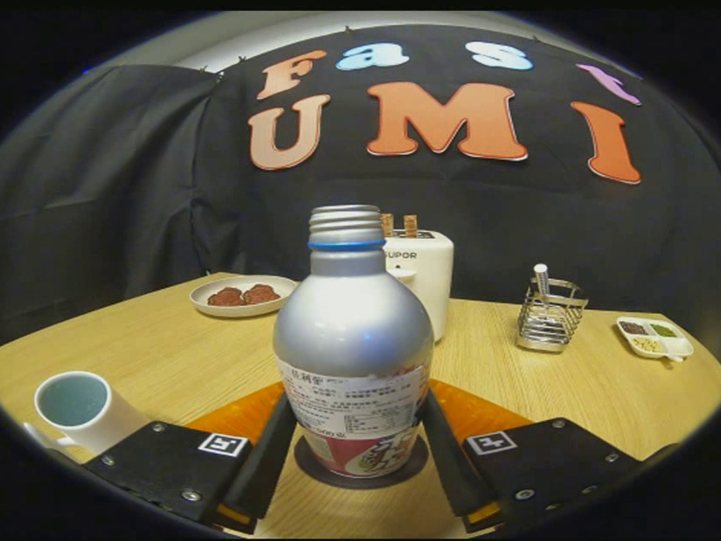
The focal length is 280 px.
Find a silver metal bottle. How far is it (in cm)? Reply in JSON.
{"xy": [353, 325], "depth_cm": 9.3}
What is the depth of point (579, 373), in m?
0.254
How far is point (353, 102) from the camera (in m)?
0.596
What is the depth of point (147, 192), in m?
0.653
